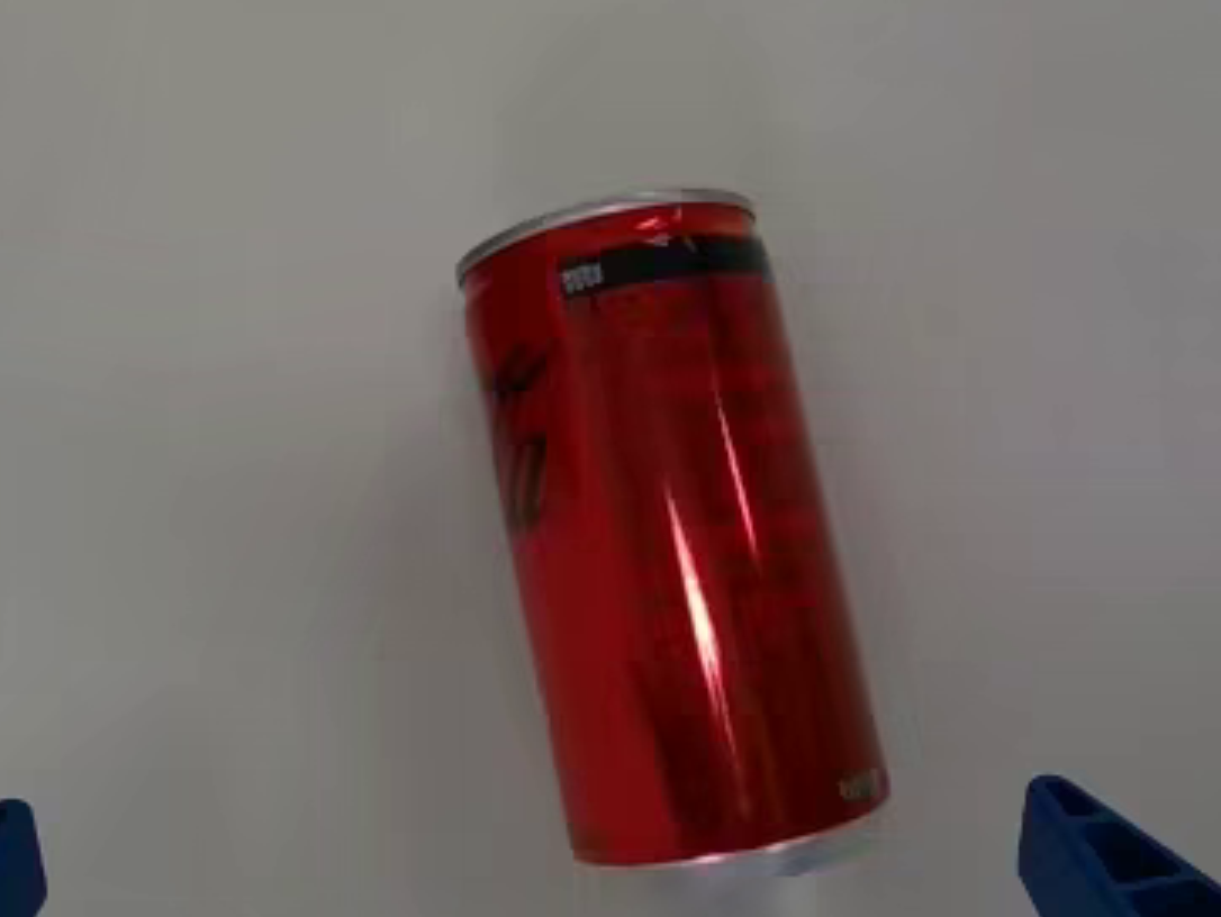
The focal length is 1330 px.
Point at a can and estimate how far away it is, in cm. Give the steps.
Location: (679, 530)
Opposite edges: (602, 202), (739, 859)
Span in pixels = √((739 − 602)² + (859 − 202)²) = 671 px
Physical span ≈ 10.0 cm
Depth = focal length × physical span ÷ span in pixels = 1330 × 10.0 ÷ 671 = 19.8 cm
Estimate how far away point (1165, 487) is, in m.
0.222
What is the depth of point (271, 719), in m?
0.266
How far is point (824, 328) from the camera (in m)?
0.240
